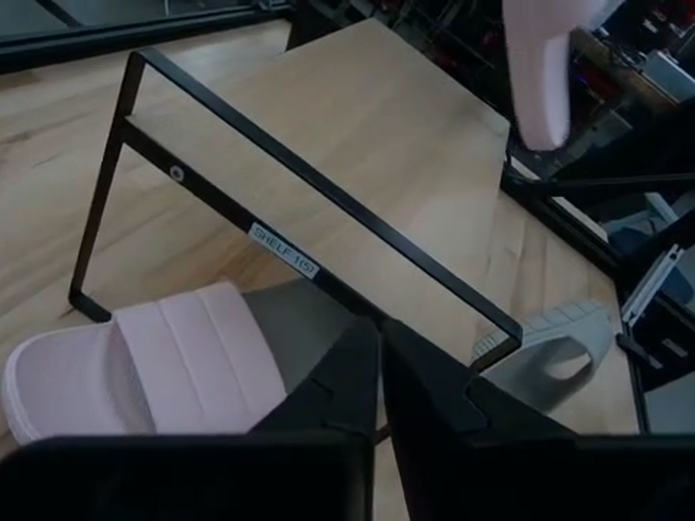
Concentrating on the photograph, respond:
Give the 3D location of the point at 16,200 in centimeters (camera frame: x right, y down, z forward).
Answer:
(-23.5, -4.3, 32.4)

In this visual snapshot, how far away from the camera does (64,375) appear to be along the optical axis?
9.53 inches

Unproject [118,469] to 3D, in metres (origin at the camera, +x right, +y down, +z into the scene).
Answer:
(-0.017, 0.015, 0.034)

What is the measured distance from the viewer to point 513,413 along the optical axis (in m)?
0.064

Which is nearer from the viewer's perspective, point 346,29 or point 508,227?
point 346,29

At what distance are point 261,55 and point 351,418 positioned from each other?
0.693m

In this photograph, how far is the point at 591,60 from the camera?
2.283 m

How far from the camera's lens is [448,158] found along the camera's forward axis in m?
0.398

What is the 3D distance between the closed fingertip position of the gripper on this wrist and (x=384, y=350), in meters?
0.015

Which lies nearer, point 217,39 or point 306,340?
point 306,340

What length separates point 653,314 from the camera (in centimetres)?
82.8

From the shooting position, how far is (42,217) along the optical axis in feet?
1.073

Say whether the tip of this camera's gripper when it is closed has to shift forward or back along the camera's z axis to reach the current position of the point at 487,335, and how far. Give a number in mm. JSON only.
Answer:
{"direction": "forward", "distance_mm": 107}

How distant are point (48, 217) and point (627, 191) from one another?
0.810m

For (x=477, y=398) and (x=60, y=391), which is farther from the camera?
(x=60, y=391)

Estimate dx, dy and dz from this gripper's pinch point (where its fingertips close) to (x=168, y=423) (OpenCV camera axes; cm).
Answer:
(-9.9, 6.3, 12.5)

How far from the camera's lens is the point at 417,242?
0.960 ft

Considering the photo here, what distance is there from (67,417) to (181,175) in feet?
0.446

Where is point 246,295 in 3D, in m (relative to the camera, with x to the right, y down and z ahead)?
(-0.065, 0.023, 0.302)

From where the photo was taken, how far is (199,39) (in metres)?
0.603

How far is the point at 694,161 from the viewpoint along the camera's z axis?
1.936 metres

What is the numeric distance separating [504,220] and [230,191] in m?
0.607

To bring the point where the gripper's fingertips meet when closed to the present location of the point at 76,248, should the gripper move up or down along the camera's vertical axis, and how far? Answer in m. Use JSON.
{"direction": "up", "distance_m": 0.029}

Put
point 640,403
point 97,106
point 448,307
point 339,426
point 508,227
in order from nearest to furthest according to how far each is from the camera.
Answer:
1. point 339,426
2. point 448,307
3. point 97,106
4. point 640,403
5. point 508,227

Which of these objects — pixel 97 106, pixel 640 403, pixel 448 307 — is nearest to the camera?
pixel 448 307

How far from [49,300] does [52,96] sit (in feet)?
0.710

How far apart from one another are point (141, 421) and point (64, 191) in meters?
0.201
